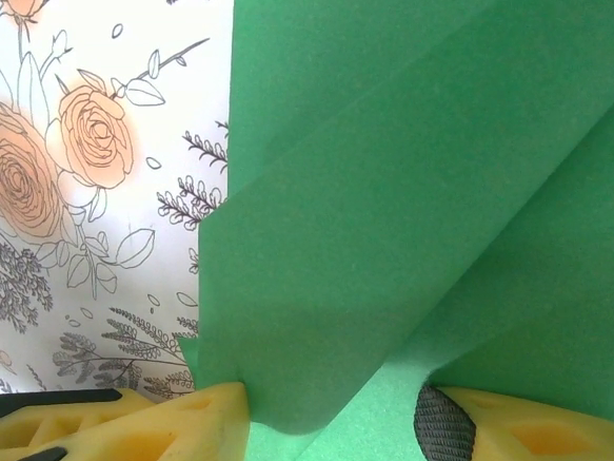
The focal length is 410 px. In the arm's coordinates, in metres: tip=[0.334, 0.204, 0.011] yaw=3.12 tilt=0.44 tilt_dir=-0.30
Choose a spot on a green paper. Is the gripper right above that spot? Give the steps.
Green paper: at (398, 173)
Spot straight below the gripper: (345, 399)
Offset right in the picture: about 0.012 m
Offset up in the picture: about 0.052 m
Picture right, in the arm's axes = (cos(yaw), sin(yaw)) = (cos(3.12), sin(3.12)) = (-1.000, 0.022)
Picture up, in the arm's axes = (-sin(yaw), cos(yaw)) = (-0.022, -1.000)
Move = offset right * picture right + offset up * picture up = 0.012 * (-1.000, 0.022) + 0.052 * (-0.022, -1.000) = (-0.013, -0.052) m
Target = tip + move = (0.334, 0.204) + (-0.013, -0.052) = (0.321, 0.152) m
Length of the move = sqrt((-0.013)^2 + (-0.052)^2) = 0.054 m
Lined up (within 0.02 m)? 0.054 >= 0.02, so no
